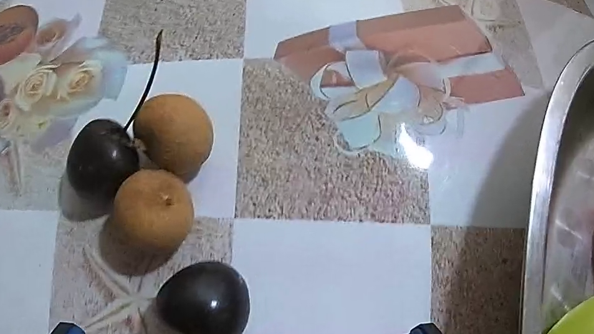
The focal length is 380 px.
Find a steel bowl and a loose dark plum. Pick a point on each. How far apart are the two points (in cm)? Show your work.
Steel bowl: at (551, 188), depth ≈ 8.5 cm
Loose dark plum: at (203, 305), depth ≈ 10.1 cm
Difference across the image ≈ 10.6 cm
Depth difference = 10.1 - 8.5 = 1.6 cm
Distance = sqrt(difference across the image^2 + depth difference^2) = sqrt(10.6^2 + 1.6^2) = 10.7 cm
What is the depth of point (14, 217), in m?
0.13
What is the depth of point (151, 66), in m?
0.14
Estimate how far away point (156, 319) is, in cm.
12.1
